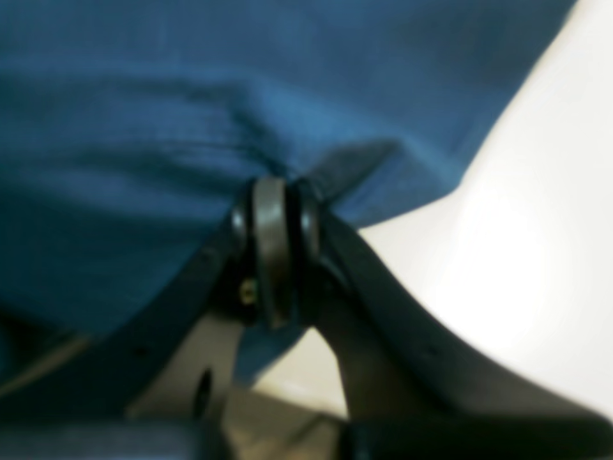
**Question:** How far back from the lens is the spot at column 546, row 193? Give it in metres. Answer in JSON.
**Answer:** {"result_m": 0.160}

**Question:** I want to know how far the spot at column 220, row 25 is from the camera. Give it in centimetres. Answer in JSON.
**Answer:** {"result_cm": 13.9}

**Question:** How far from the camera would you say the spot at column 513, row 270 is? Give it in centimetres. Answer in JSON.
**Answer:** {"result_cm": 16.2}

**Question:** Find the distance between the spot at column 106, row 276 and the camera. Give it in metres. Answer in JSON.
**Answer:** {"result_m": 0.137}

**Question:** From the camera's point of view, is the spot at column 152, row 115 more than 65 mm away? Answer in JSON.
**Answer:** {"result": true}

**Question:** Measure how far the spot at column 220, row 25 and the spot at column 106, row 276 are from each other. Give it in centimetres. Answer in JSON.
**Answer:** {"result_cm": 11.1}

